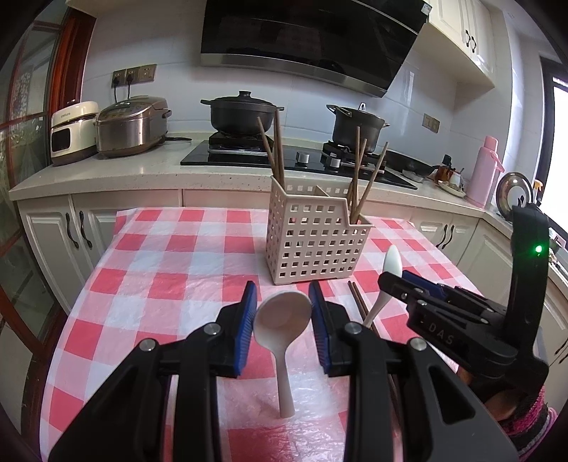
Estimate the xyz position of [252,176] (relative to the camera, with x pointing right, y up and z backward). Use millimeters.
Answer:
(-71, 133, -496)

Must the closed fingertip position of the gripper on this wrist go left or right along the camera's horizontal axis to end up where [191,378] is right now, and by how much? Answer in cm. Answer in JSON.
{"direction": "left", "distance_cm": 2.6}

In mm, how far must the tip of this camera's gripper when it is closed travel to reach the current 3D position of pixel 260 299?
186

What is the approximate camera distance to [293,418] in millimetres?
162

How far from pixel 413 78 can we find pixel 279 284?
56.90 inches

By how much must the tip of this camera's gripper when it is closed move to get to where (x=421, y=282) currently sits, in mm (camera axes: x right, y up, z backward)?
(137, -13, -51)

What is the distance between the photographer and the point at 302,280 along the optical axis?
344 millimetres

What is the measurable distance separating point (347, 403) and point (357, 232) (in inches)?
9.19

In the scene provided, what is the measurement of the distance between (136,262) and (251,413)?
30.2 cm

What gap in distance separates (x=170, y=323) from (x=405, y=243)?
21.64 inches

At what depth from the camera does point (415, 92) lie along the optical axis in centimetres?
97.6

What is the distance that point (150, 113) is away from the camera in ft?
1.88

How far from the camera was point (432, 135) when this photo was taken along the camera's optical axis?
1.15 metres

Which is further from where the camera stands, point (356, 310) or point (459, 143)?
point (459, 143)

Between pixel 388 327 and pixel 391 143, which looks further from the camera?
pixel 391 143

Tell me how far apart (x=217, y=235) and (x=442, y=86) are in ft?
5.51

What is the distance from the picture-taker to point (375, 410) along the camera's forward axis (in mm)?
39

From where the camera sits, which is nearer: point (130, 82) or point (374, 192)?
point (374, 192)

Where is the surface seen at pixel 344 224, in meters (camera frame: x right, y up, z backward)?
(0.085, 0.014, -0.299)

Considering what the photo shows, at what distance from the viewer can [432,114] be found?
3.485 ft

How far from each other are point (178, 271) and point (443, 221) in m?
0.97

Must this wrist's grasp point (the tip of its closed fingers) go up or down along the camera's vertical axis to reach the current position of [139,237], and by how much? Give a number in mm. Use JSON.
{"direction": "up", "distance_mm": 27}

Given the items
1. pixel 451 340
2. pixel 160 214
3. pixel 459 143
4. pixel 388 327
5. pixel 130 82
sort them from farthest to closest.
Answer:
1. pixel 459 143
2. pixel 130 82
3. pixel 160 214
4. pixel 388 327
5. pixel 451 340

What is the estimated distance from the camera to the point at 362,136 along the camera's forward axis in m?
0.73

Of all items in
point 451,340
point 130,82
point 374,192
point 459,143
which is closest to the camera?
point 451,340

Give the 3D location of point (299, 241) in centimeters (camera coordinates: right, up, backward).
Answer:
(2.2, -1.0, -30.1)

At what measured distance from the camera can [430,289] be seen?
171mm
